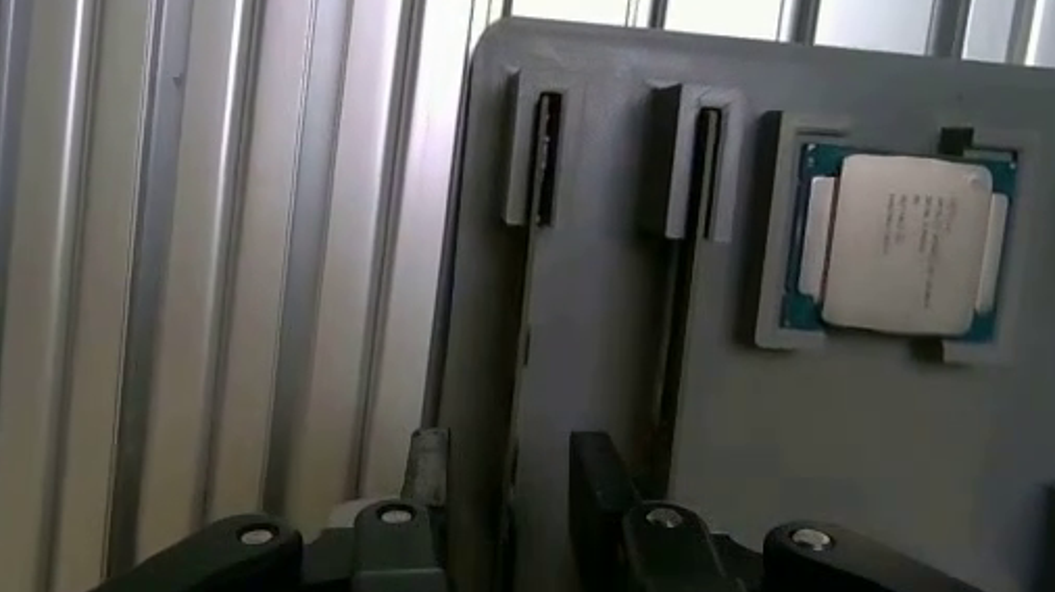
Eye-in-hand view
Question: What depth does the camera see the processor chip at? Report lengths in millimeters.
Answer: Estimated at 196 millimeters.

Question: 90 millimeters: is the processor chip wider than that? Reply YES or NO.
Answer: NO.

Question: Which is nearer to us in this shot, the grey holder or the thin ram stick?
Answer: The thin ram stick, it seems.

